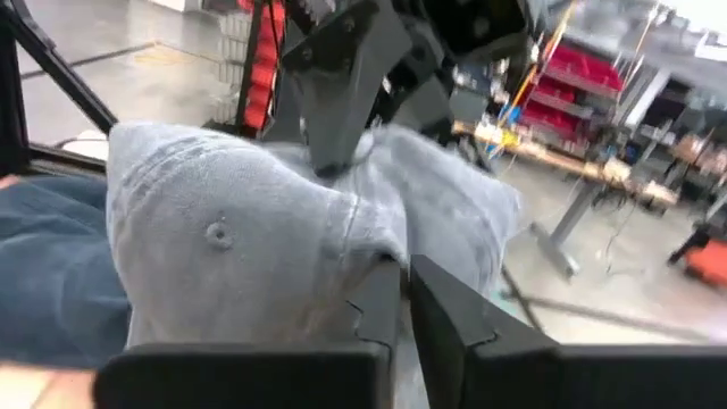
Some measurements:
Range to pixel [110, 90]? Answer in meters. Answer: 2.88
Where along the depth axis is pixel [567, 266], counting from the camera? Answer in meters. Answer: 2.71
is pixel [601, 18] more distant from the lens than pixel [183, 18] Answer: no
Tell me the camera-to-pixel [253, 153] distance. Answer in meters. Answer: 0.12
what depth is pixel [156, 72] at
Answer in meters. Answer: 3.53
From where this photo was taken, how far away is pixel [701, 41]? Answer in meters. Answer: 4.24
